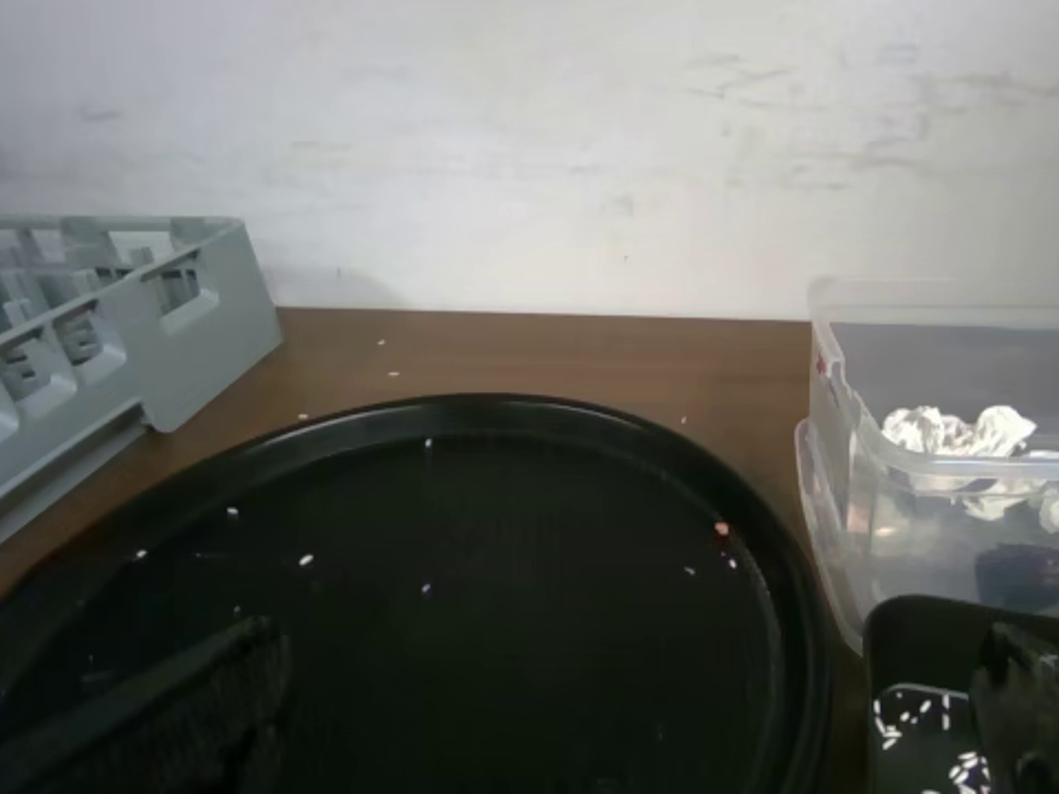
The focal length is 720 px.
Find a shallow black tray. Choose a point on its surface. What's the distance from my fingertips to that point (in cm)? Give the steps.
Where the fingertips would meet: pixel (625, 657), depth ≈ 9.5 cm
Shallow black tray: pixel (453, 574), depth ≈ 34.9 cm
Ahead = object depth - fingertip depth = 34.9 - 9.5 = 25.4 cm
Right of the fingertips ≈ -8.4 cm
Down from the fingertips ≈ 5.3 cm
Straight-line distance = √(ahead² + right² + down²) = √(25.4² + (-8.4)² + 5.3²) = 27.3 cm
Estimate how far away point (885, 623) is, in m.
0.279
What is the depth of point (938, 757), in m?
0.259
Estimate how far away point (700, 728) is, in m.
0.271
